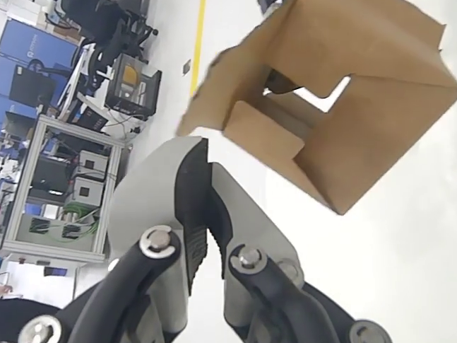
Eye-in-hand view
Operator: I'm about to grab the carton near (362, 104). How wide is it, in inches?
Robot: About 3.7 inches.
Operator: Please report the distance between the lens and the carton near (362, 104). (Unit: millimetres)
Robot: About 160 millimetres.
